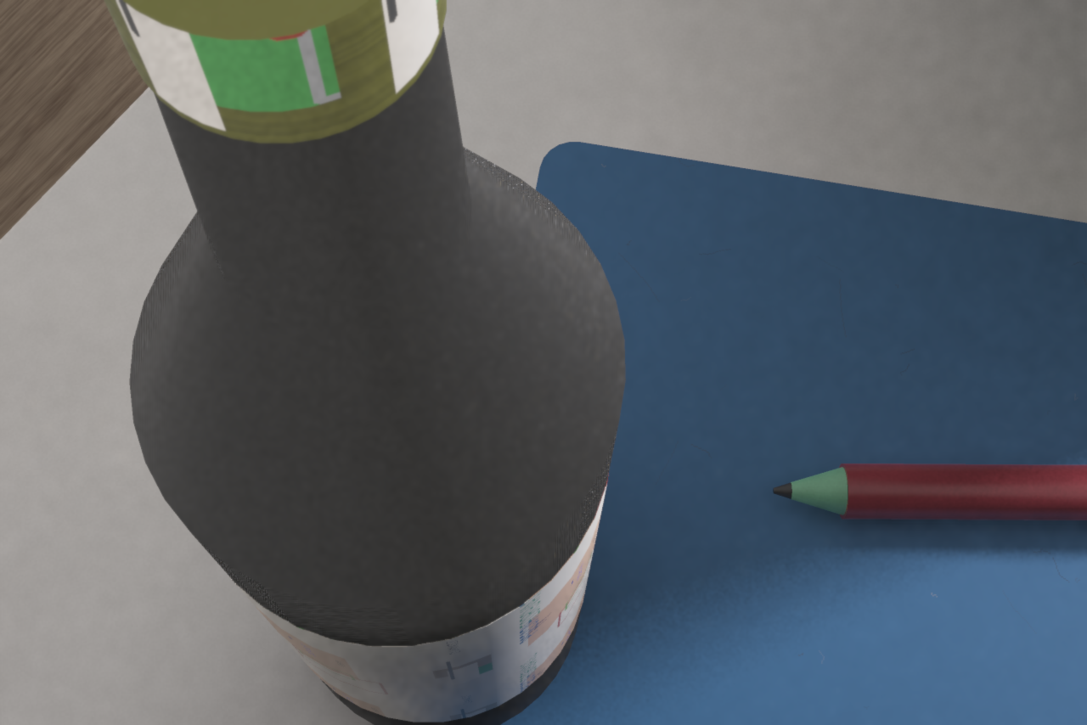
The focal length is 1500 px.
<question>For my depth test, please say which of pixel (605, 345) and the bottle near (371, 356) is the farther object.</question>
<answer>pixel (605, 345)</answer>
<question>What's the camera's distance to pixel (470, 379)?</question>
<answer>0.191 metres</answer>
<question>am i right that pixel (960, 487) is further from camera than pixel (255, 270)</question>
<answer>yes</answer>
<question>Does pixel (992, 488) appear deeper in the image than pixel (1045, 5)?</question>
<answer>no</answer>
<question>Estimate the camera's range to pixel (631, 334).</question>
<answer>0.433 metres</answer>
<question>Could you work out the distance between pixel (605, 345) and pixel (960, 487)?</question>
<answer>0.209 metres</answer>
